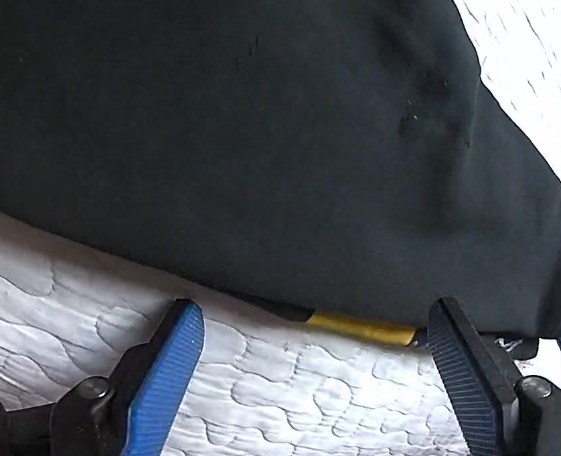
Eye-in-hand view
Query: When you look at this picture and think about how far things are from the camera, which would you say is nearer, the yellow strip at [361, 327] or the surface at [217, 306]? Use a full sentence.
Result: The yellow strip at [361, 327] and the surface at [217, 306] differ in depth, and the closer of them is the surface at [217, 306].
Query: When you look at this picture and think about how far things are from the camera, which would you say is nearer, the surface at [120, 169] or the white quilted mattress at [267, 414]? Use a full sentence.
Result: The surface at [120, 169] and the white quilted mattress at [267, 414] differ in depth, and the closer of them is the surface at [120, 169].
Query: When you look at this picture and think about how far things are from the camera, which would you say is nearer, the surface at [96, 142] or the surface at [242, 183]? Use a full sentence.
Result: The surface at [96, 142] and the surface at [242, 183] differ in depth, and the closer of them is the surface at [96, 142].
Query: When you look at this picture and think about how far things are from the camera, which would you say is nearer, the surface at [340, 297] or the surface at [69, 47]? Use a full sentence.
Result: The surface at [340, 297] and the surface at [69, 47] differ in depth, and the closer of them is the surface at [69, 47].
